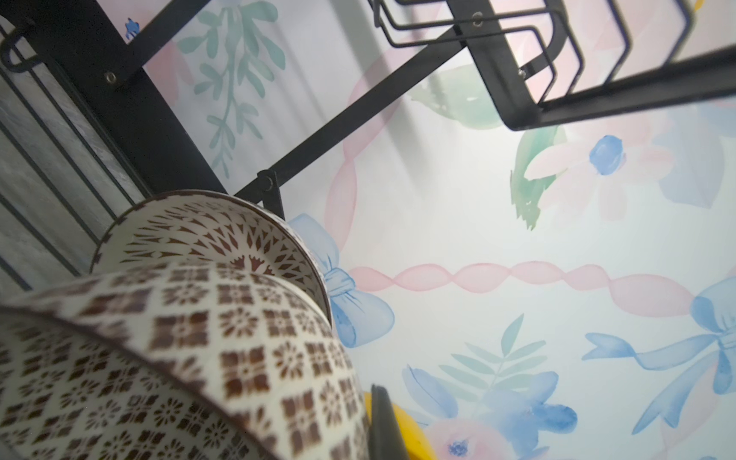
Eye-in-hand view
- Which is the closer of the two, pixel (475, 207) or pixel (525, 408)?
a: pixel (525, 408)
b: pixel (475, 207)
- b
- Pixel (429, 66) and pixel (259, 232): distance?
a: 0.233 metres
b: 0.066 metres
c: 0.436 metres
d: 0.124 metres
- d
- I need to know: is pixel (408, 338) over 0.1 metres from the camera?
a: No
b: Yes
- b
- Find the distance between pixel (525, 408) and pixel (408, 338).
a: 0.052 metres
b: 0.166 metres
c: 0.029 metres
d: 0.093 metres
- b
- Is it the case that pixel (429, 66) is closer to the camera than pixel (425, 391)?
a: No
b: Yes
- b
